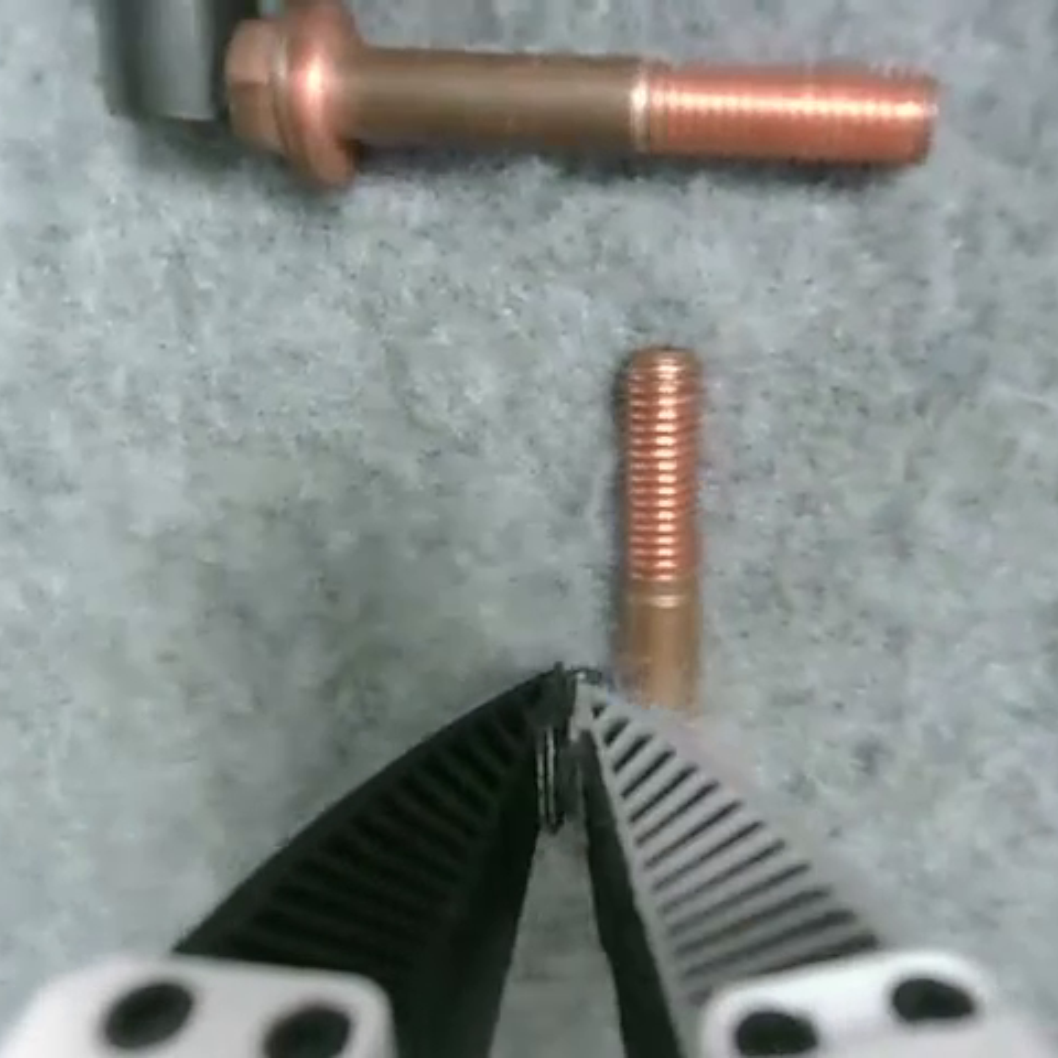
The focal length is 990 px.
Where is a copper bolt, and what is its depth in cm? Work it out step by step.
Pixel: (314, 93)
Endpoints: (228, 92), (935, 92)
Span in the image = 935 - 228 = 707 px
Real span: about 7.4 cm
Distance from the camera = focal length * real span / span in the image = 990 * 7.4 / 707 = 10.4 cm
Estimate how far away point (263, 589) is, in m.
0.148
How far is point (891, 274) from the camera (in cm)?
10.8
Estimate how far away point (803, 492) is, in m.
0.119
